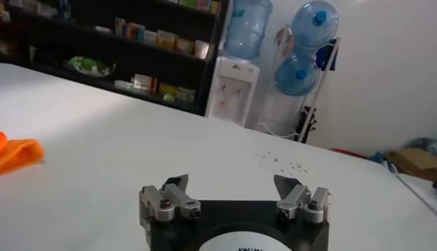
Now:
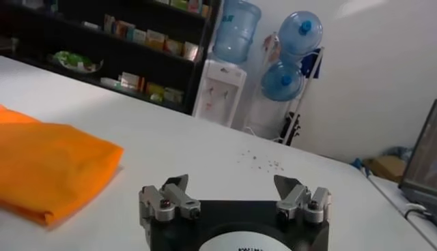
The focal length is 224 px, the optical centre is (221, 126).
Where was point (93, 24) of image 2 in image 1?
[104, 28]
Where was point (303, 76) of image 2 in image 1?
[318, 69]
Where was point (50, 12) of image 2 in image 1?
[64, 19]
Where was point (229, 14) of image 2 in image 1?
[240, 9]
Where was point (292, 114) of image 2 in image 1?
[308, 108]
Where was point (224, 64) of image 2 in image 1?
[236, 60]
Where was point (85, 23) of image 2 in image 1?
[96, 27]
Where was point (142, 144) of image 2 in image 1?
[160, 151]
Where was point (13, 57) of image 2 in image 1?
[29, 66]
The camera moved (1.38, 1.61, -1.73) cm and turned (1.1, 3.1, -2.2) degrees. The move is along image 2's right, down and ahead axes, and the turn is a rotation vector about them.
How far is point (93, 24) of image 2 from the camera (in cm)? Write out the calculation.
Same point in image 1: (104, 28)
Lens distortion: small
With the camera's turn undone = (104, 28) rotated by (-1.1, -3.1, 2.2) degrees = (93, 26)
Parallax in y = 26 - 24 = 2 px, too small to triangulate
Estimated depth ≈ 179.9 cm
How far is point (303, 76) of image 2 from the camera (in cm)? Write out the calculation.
Same point in image 1: (318, 69)
Lens distortion: small
With the camera's turn undone = (318, 69) rotated by (-1.1, -3.1, 2.2) degrees = (305, 78)
Parallax in x = 305 - 303 = 2 px, too small to triangulate
Estimated depth ≈ 151.8 cm
